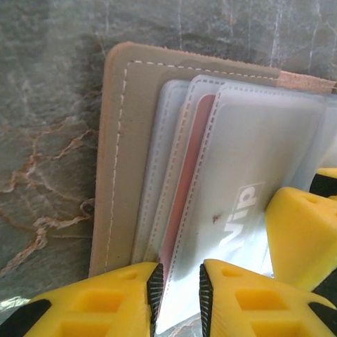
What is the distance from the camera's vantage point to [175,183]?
8.0 cm

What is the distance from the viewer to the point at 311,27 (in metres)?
0.096

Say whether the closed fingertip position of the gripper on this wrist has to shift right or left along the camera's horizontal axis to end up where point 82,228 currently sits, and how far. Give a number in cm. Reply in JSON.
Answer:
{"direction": "left", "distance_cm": 2.8}

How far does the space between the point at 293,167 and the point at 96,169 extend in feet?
0.260

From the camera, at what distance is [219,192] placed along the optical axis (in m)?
0.090

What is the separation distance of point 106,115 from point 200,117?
2.5cm

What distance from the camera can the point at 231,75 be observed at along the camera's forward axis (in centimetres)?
8.2

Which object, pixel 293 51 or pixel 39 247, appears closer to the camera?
pixel 39 247

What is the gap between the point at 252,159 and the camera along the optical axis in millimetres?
93

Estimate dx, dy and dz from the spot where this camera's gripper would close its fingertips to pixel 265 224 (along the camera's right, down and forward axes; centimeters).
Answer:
(3.5, -1.2, 1.5)

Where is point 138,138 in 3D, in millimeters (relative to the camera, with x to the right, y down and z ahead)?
(-8, -8, 71)

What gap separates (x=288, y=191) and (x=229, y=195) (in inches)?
0.99

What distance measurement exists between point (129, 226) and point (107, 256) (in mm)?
11

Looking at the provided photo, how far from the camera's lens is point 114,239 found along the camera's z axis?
80 millimetres

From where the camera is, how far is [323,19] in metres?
0.097

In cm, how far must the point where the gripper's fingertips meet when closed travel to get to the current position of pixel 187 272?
0.7

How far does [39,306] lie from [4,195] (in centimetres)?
2.7

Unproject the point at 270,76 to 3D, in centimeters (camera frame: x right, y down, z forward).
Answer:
(3.5, -3.1, 9.2)

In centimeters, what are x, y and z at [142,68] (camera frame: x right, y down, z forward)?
(-0.6, -2.4, 6.6)

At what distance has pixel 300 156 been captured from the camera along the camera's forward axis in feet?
0.364

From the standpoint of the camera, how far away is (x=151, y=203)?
0.080 meters

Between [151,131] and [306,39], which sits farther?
[306,39]

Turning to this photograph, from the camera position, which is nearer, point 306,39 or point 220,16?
point 220,16

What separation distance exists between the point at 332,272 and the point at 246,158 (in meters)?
0.041
